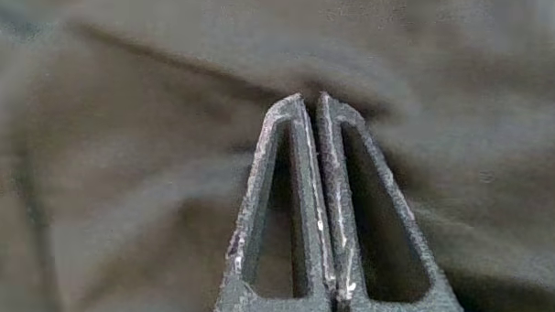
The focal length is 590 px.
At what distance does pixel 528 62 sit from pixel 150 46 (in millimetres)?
74

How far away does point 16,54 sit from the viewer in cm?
13.0

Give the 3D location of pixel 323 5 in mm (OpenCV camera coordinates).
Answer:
(9, -31, 121)

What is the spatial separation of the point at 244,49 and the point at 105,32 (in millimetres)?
30

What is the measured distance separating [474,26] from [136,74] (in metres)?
0.070

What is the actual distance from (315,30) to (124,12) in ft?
0.134

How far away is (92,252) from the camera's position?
0.405 ft

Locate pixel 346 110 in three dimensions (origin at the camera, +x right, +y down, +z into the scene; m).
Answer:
(0.013, -0.009, 0.113)

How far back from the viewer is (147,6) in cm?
12.3

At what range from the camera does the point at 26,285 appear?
0.416 feet

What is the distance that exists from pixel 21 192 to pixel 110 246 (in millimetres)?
25

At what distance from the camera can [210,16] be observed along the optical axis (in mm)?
122

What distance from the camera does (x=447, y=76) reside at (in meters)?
0.114

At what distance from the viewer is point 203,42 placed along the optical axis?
0.397 feet

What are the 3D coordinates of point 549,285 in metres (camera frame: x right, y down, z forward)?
(0.047, 0.022, 0.104)

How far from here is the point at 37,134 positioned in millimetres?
127

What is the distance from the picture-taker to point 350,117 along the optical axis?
0.110 metres

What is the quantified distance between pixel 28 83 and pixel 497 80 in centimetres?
9.6
